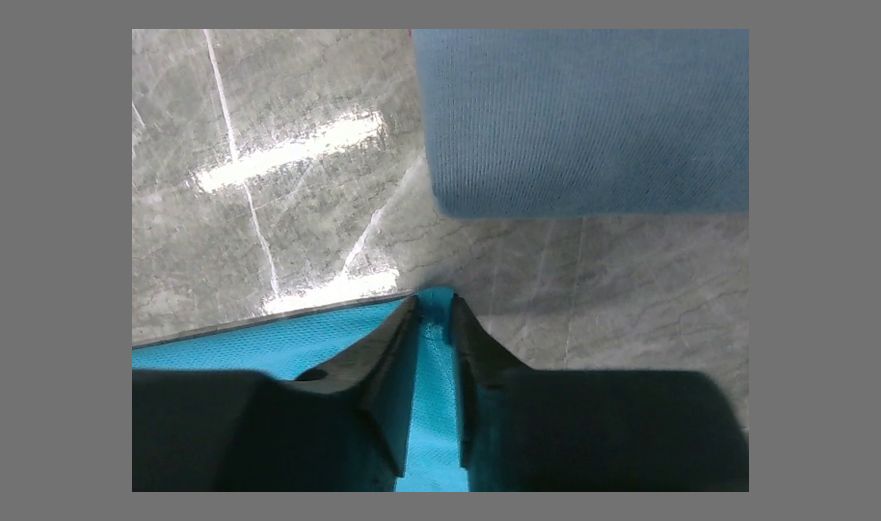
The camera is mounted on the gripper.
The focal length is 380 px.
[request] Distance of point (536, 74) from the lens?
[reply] About 64 mm.
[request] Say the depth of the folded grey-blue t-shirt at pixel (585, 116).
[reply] Its depth is about 66 mm.
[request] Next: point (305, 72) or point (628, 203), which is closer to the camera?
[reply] Point (628, 203) is nearer.
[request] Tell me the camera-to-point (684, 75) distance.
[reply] Depth: 63 mm.
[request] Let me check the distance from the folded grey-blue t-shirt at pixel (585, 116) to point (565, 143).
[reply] Around 6 mm.
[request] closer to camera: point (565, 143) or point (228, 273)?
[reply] Point (565, 143) is nearer the lens.
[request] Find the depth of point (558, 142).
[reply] Maybe 69 mm.
